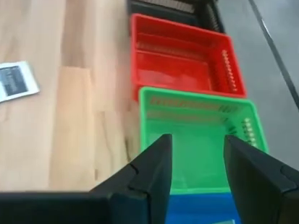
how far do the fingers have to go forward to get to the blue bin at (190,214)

0.106 metres

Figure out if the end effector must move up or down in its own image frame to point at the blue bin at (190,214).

down

